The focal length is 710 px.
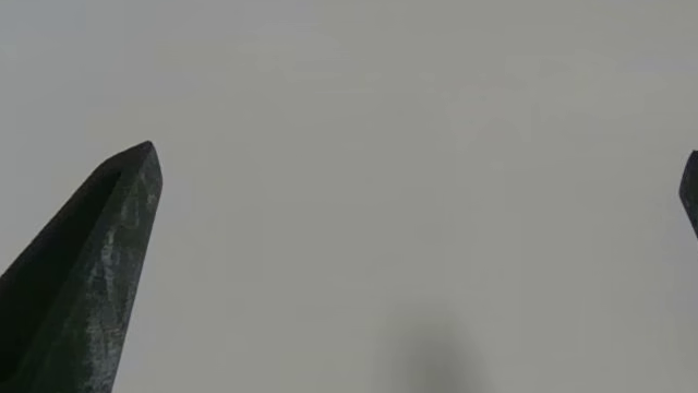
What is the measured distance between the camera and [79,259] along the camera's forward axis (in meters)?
0.091

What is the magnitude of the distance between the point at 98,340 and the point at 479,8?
26.5 cm

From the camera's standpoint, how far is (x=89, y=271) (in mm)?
90

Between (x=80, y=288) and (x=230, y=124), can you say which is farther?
(x=230, y=124)

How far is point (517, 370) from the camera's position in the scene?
0.634ft

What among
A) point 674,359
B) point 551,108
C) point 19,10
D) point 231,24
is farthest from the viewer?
point 19,10

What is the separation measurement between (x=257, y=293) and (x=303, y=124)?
78mm

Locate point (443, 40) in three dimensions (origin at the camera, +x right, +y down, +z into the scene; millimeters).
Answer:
(41, -67, 303)

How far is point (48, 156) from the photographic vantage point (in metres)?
0.268

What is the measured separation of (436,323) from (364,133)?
0.087 metres

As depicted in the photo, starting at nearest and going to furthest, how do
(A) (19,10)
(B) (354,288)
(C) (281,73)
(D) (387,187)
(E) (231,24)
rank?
1. (B) (354,288)
2. (D) (387,187)
3. (C) (281,73)
4. (E) (231,24)
5. (A) (19,10)

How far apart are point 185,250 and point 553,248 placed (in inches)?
4.66

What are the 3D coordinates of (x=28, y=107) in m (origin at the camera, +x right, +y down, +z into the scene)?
(-0.131, -0.036, 0.290)

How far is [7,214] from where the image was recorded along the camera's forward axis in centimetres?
24.9

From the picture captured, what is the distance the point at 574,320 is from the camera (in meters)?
0.203

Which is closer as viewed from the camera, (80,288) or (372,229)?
(80,288)

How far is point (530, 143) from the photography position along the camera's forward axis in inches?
10.03

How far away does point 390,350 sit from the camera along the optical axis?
20.1cm

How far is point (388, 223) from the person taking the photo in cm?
23.3

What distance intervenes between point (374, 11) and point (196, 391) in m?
0.194

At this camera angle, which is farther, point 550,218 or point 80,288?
point 550,218

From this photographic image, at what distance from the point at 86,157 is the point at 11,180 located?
2.8 cm

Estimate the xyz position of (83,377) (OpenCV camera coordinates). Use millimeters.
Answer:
(-33, 22, 88)
